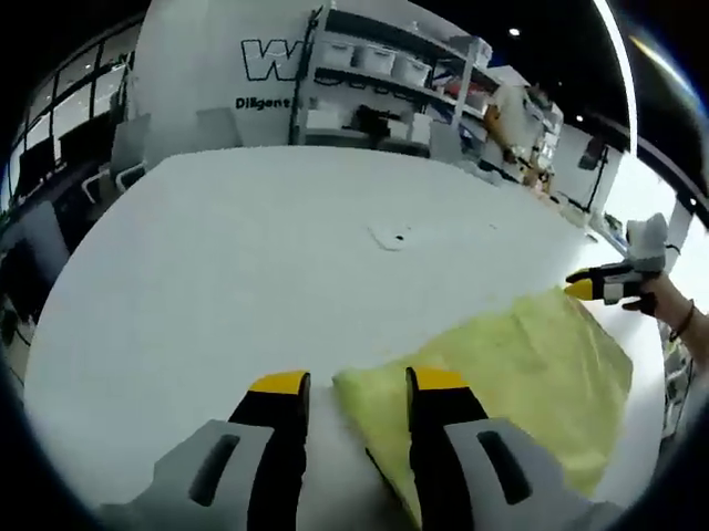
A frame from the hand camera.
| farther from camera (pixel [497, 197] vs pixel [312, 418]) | Pixel [497, 197]. |
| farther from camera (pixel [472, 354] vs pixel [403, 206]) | Pixel [403, 206]. |
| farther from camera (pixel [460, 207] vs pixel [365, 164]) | Pixel [365, 164]. |
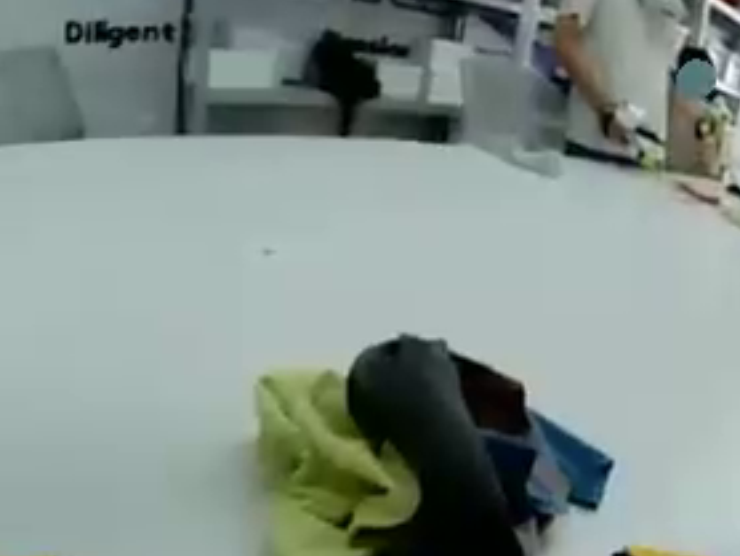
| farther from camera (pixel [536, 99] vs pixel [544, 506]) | Pixel [536, 99]. |
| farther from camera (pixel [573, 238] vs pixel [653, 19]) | Pixel [653, 19]. |
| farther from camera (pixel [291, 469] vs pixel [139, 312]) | Pixel [139, 312]. |
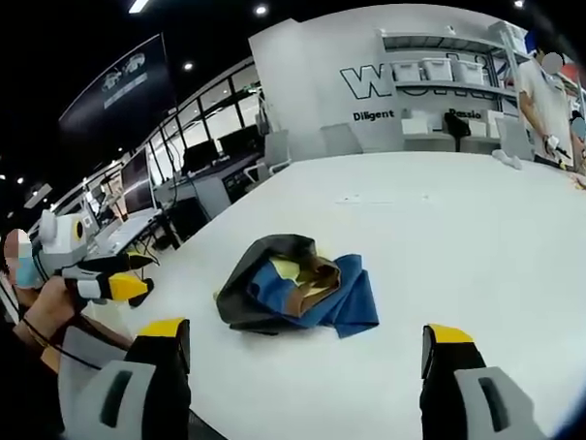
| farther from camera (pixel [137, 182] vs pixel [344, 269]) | Pixel [137, 182]. |
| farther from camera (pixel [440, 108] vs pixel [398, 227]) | Pixel [440, 108]. |
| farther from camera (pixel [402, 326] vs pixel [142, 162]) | Pixel [142, 162]. |
